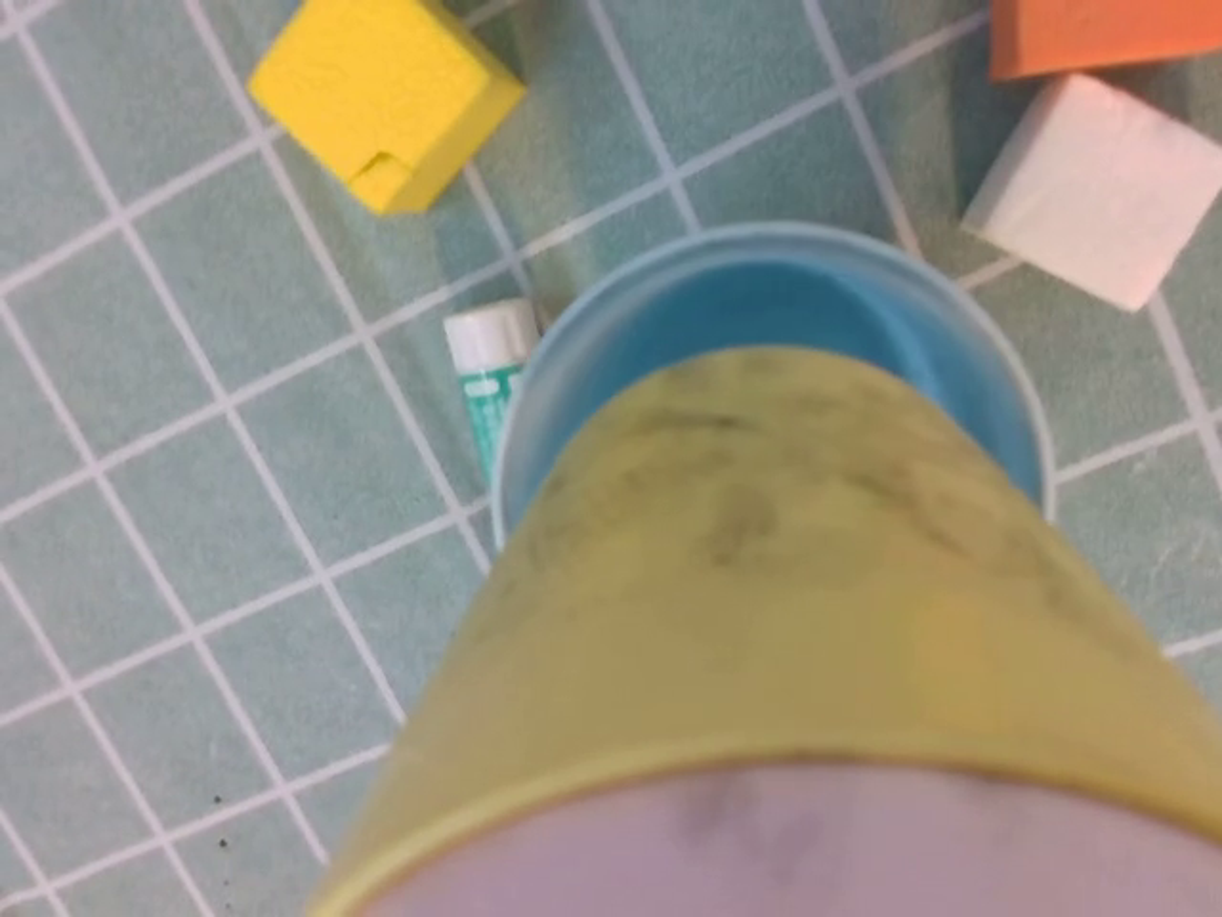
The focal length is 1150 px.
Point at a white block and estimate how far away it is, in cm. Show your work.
Pixel: (1100, 186)
Endpoints: (1012, 139), (1188, 242)
Size in the image = √((1188 − 1012)² + (242 − 139)²) = 204 px
Real size ≈ 3.9 cm
Distance = focal length × real size ÷ size in the image = 1150 × 3.9 ÷ 204 = 22.0 cm
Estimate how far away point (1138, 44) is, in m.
0.21
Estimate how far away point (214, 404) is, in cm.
30.9
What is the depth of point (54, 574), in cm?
32.9
